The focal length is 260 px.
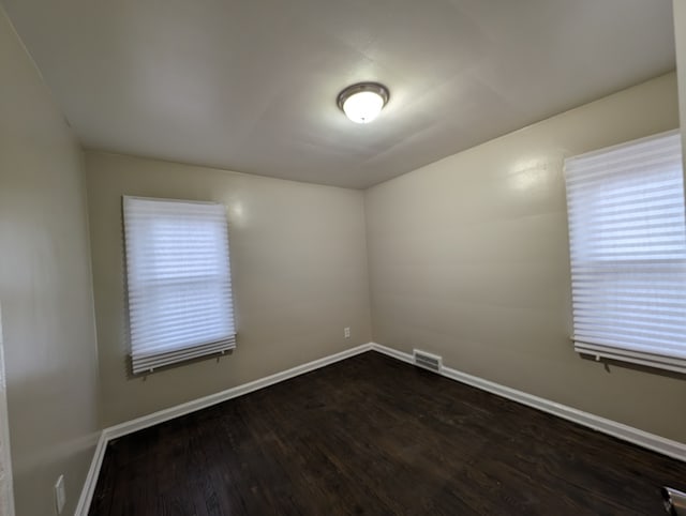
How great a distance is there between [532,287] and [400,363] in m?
1.82

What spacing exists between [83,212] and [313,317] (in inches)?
95.7

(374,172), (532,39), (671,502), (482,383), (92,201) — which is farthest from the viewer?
(374,172)

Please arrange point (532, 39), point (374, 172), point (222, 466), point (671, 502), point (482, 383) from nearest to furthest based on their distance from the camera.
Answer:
1. point (671, 502)
2. point (532, 39)
3. point (222, 466)
4. point (482, 383)
5. point (374, 172)

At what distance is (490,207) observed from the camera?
2535mm

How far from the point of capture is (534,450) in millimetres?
1822

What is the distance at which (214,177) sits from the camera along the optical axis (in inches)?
109

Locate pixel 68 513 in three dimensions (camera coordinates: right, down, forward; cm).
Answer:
(-140, 131, 134)

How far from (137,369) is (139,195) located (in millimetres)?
1546

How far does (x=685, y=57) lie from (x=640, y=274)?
5.38ft

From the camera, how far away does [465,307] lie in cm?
278

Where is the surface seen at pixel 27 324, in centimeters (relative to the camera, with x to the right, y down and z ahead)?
(-130, 28, 108)

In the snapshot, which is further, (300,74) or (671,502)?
(300,74)

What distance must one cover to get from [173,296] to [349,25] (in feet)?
8.18

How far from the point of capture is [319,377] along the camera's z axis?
3.13 m

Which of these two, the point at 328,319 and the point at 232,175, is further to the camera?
the point at 328,319

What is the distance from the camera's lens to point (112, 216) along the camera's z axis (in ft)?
7.41

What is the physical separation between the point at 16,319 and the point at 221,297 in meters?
1.70

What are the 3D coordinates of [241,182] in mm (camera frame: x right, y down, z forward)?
(-1135, -847, 2938)

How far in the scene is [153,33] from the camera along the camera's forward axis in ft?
3.84

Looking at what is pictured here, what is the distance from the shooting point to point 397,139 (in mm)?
2379

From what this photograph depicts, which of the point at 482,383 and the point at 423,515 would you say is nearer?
the point at 423,515

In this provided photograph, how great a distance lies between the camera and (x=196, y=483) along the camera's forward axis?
5.63ft
